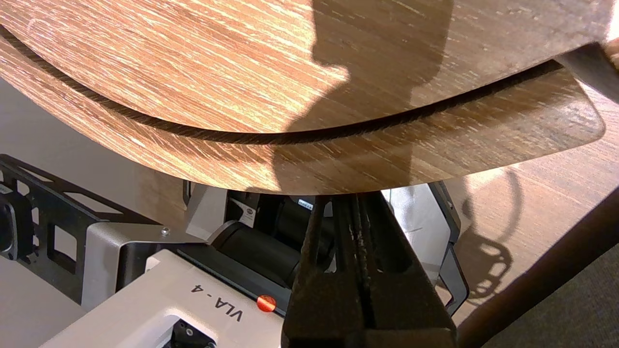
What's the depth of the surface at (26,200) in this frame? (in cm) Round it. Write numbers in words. Forty-two centimetres
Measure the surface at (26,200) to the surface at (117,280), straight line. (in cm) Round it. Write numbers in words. Nineteen centimetres
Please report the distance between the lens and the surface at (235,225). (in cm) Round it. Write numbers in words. Fifty-two centimetres
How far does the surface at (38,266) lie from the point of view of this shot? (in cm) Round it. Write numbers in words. Forty-four centimetres
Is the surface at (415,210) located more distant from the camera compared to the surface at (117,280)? Yes
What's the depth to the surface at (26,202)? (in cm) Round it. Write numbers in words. Forty-two centimetres
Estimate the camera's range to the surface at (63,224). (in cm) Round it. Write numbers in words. Forty-one centimetres
